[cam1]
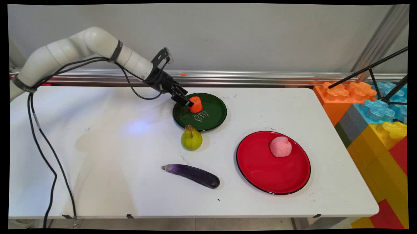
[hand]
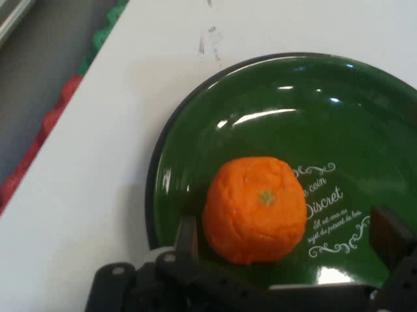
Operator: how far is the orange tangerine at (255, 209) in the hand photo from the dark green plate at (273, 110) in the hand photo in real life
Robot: 10.4 centimeters
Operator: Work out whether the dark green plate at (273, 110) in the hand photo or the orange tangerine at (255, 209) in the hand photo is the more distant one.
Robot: the dark green plate
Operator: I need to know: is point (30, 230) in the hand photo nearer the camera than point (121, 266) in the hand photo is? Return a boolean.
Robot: false
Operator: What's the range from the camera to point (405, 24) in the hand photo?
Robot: 35.0 centimeters
